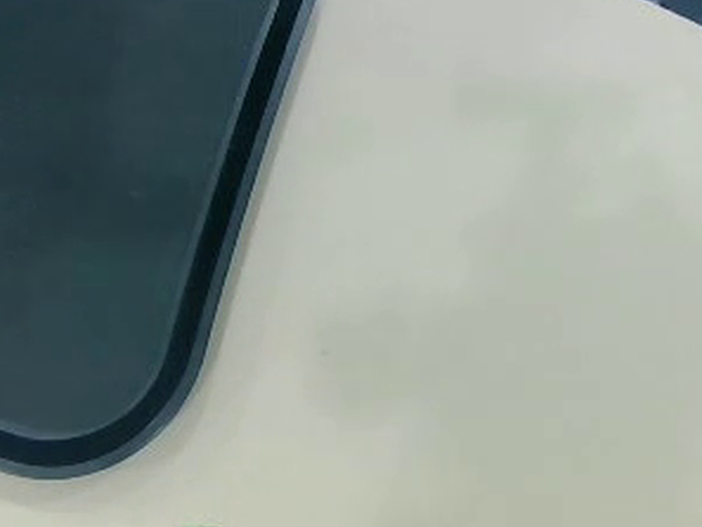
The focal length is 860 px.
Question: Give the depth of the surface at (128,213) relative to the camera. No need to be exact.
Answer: about 33 cm

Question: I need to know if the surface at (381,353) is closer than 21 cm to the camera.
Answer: no

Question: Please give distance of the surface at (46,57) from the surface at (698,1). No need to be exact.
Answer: about 96 cm

